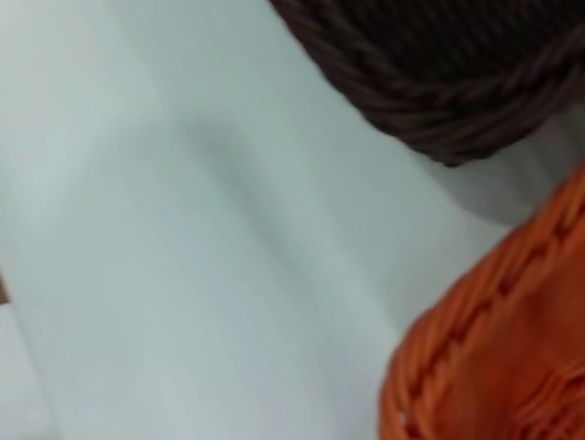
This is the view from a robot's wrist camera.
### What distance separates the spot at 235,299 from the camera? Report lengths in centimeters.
33.5 centimeters

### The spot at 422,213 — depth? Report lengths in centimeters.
33.6 centimeters

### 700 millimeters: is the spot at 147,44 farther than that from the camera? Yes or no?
No

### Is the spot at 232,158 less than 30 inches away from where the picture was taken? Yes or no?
Yes

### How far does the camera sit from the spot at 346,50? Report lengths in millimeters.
249 millimeters

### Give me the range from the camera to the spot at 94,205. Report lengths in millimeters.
351 millimeters

